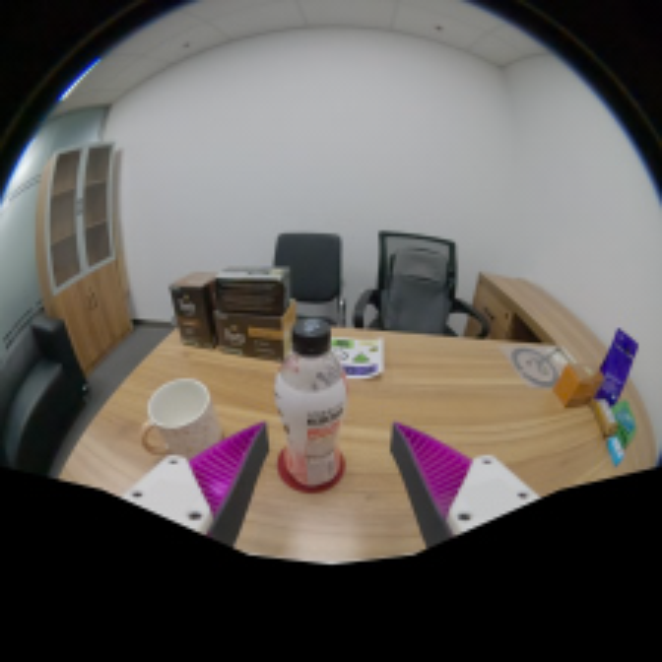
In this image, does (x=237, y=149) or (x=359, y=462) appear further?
(x=237, y=149)

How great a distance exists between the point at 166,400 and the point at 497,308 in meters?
1.278

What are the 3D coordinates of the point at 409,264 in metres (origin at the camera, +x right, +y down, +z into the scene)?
(0.358, -0.302, 1.127)

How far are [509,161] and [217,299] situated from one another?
195.9 cm

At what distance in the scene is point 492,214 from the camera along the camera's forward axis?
53.55 inches

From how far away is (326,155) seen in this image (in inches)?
51.90

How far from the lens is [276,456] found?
0.317 meters

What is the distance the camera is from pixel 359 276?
1680mm

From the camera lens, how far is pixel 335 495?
27.1 cm

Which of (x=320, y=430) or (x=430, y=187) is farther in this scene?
(x=430, y=187)

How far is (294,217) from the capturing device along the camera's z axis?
1.527 meters

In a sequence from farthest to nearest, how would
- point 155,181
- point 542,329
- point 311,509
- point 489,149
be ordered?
point 155,181 → point 489,149 → point 542,329 → point 311,509

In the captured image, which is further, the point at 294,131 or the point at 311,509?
the point at 294,131

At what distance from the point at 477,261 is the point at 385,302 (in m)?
0.914

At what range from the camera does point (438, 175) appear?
1304mm

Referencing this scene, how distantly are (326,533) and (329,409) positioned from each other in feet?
0.551

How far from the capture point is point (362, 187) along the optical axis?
1404 mm

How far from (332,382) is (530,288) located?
147.2 cm

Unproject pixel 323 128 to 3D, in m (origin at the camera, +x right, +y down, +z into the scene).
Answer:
(-0.049, -1.242, 1.228)

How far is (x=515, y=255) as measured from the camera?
1442 millimetres

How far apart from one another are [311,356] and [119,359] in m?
2.237

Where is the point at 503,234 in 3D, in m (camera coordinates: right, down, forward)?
(1.201, -0.664, 1.411)

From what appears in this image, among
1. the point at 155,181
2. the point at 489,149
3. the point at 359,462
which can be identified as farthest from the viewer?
the point at 155,181
